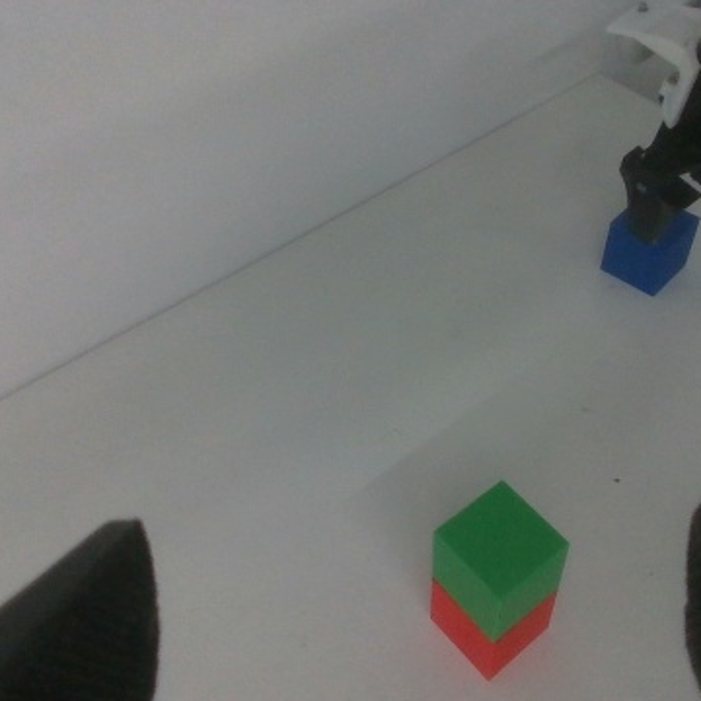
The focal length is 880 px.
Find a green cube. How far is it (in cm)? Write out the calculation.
Location: (501, 552)
Edges: (460, 514), (539, 603)
Apparent span = √((539 − 460)² + (603 − 514)²) = 119 px
True span ≈ 6.5 cm
Distance = focal length × true span ÷ apparent span = 880 × 6.5 ÷ 119 = 48.1 cm
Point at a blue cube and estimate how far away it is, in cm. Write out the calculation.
Location: (639, 261)
Edges: (607, 233), (687, 259)
Apparent span = √((687 − 607)² + (259 − 233)²) = 84 px
True span ≈ 6.8 cm
Distance = focal length × true span ÷ apparent span = 880 × 6.8 ÷ 84 = 71.2 cm
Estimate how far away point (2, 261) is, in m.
0.58
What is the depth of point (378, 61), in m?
0.68
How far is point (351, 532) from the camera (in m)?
0.58
